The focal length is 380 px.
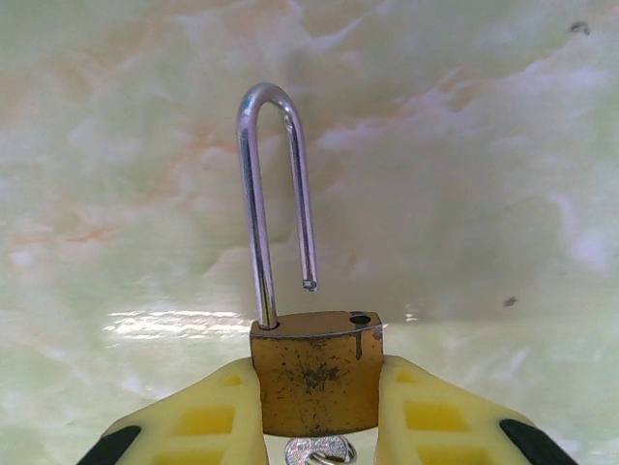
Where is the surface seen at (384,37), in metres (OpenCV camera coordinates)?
(0.018, -0.048, 0.091)

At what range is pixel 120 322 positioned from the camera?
0.377ft

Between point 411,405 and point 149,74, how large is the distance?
9.7cm

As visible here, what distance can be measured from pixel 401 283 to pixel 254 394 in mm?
54

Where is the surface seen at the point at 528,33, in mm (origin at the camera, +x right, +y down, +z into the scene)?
(52, -48, 90)

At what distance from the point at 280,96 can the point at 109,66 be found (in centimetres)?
4.4

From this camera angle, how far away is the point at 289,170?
10.1 centimetres

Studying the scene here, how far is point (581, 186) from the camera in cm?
9.9

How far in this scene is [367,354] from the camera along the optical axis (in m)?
0.084

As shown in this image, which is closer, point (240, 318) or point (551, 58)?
point (551, 58)

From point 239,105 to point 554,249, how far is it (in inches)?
3.72

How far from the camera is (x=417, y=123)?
9.6 centimetres

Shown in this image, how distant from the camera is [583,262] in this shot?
0.345ft

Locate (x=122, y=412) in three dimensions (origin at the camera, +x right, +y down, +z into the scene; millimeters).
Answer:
(-63, 60, 125)

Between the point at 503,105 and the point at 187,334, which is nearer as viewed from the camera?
the point at 503,105

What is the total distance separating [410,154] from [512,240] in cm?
3.8

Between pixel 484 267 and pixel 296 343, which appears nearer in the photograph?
pixel 296 343

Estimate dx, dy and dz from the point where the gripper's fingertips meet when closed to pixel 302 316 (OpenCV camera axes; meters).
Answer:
(-0.004, -0.015, 0.003)

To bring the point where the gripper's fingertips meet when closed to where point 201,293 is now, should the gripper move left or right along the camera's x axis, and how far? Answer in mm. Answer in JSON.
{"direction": "left", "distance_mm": 35}

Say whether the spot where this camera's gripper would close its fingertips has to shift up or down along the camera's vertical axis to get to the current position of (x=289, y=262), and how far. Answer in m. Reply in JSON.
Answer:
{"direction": "up", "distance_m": 0.028}

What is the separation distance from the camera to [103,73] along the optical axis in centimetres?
9.5

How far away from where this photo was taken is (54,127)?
9.9cm

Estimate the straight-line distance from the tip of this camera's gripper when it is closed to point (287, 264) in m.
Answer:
0.033

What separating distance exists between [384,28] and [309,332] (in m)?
0.074

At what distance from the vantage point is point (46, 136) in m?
0.100
